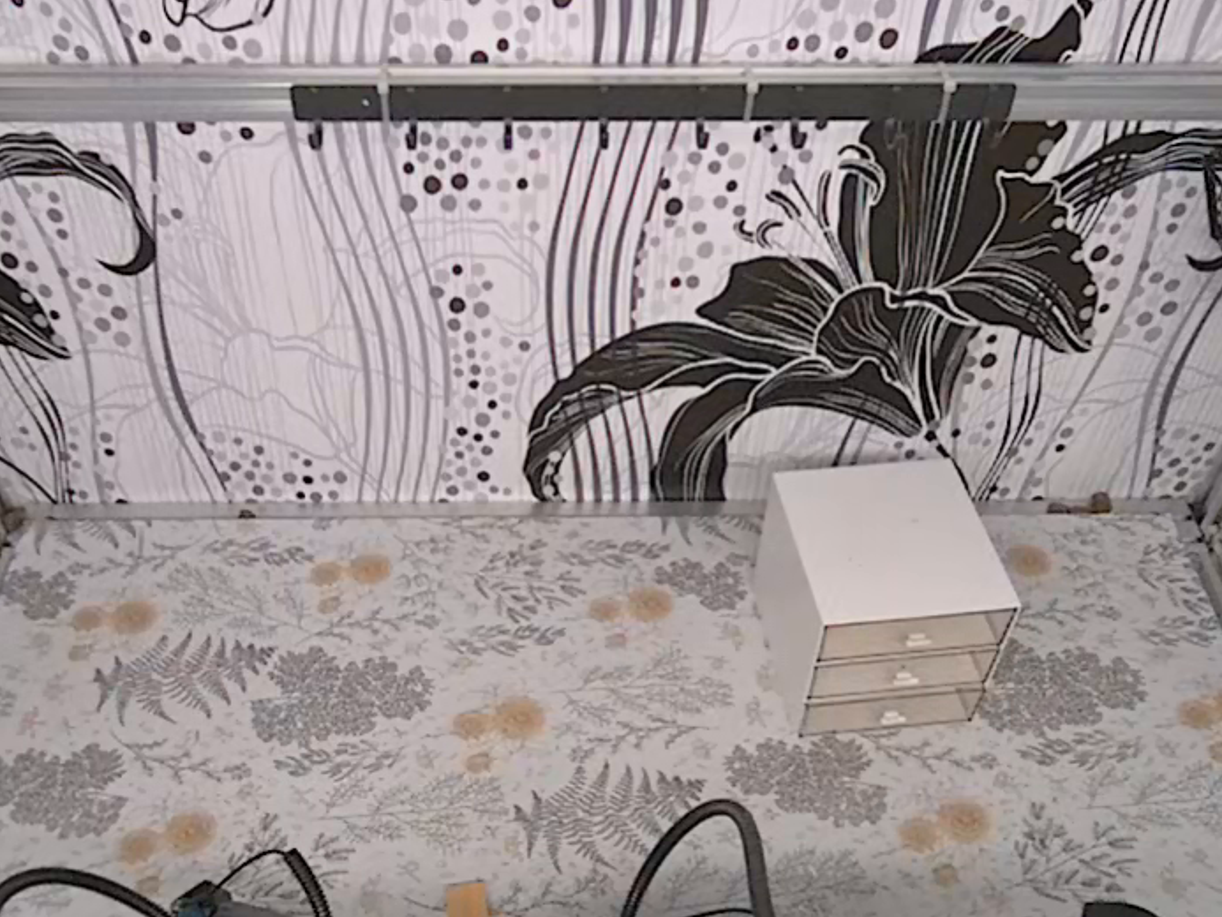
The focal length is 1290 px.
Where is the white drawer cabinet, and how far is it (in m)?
(887, 595), 0.981 m
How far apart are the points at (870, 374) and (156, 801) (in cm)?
72.2
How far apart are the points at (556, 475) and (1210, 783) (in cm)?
62.8
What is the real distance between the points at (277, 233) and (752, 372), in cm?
42.8
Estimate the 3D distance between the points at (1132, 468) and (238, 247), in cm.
85.5
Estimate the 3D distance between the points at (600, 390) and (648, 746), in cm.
33.5
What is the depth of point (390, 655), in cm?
113.4
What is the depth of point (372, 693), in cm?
110.1
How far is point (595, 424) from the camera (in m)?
1.204
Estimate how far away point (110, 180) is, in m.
1.011
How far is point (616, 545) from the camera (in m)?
1.218
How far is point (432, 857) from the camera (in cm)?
100.1
